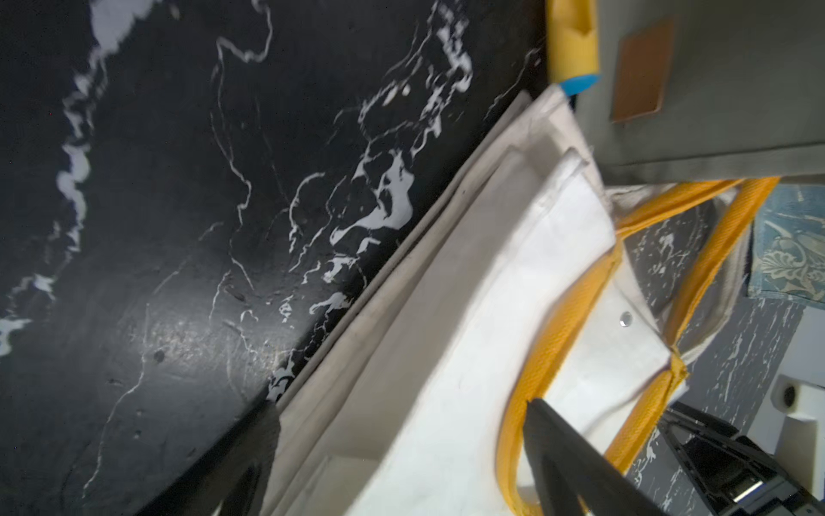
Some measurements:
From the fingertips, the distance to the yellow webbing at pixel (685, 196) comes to 24 cm.
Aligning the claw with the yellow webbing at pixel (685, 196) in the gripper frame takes 19 cm to the right and 3 cm up.
